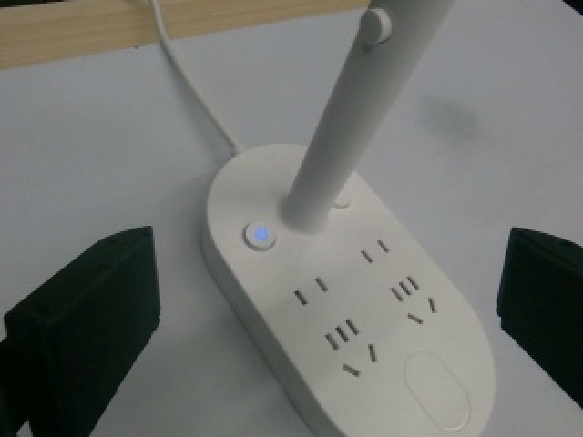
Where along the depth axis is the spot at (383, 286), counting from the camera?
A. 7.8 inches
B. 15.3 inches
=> A
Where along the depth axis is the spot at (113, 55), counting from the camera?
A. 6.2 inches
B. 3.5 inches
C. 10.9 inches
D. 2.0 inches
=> C
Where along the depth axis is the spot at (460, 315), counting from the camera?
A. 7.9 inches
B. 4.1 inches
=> A
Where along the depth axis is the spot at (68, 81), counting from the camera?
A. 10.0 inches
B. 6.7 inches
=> A
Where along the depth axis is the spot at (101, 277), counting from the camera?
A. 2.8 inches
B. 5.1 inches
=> A
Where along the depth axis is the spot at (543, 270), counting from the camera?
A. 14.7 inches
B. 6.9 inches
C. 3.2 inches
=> C
